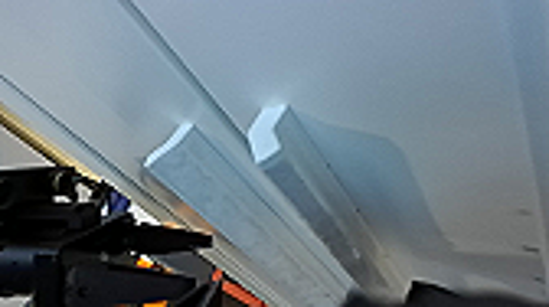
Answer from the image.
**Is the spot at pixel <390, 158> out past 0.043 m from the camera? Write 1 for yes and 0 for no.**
1

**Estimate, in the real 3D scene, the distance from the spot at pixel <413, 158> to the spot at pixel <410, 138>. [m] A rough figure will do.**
0.01 m

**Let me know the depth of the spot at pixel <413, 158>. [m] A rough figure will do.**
0.10 m

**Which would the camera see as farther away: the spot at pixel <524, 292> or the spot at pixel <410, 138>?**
the spot at pixel <524, 292>

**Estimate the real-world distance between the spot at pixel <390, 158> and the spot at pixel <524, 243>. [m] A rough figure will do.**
0.06 m

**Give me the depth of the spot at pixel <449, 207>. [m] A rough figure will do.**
0.11 m

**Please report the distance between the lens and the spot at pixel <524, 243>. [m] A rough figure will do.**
0.10 m

